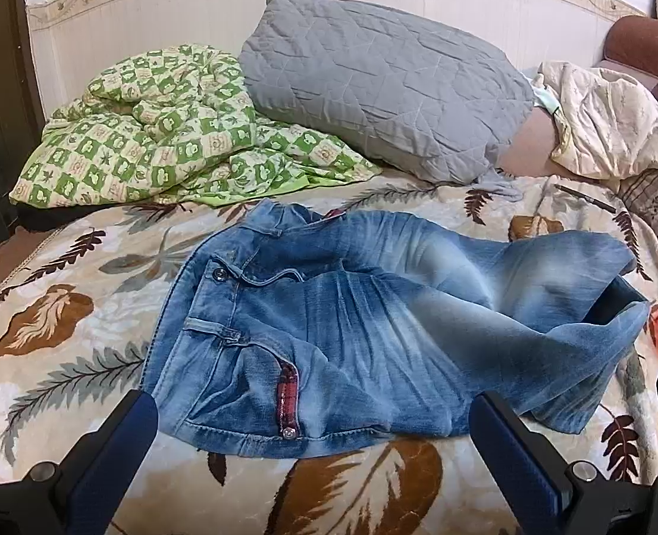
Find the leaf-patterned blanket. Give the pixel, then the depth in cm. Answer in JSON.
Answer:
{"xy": [349, 504], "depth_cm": 22.1}

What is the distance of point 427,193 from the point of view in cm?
61.4

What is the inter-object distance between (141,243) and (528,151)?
31.54 inches

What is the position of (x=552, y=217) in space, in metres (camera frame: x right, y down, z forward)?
(0.401, -0.095, 0.566)

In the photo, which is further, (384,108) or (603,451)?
(384,108)

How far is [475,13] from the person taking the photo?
2.601ft

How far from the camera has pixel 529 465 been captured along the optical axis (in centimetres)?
7.0

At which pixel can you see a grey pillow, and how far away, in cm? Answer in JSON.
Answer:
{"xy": [385, 81], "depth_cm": 60.5}

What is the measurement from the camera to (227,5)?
800 millimetres

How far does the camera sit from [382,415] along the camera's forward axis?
0.787ft

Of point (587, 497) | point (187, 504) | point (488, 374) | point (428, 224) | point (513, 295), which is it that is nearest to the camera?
point (587, 497)

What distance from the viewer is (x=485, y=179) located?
0.655 meters

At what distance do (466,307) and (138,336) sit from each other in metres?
0.313

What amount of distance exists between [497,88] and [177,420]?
76.4 centimetres

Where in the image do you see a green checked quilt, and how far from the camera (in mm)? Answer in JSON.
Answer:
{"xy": [171, 140], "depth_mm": 557}

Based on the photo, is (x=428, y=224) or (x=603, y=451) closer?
(x=603, y=451)

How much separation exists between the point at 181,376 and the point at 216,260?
5.96 inches

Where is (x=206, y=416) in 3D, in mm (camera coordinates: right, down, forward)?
(-92, 112, 250)

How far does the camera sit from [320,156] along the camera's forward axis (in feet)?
2.110

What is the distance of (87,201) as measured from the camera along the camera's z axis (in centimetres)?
53.1
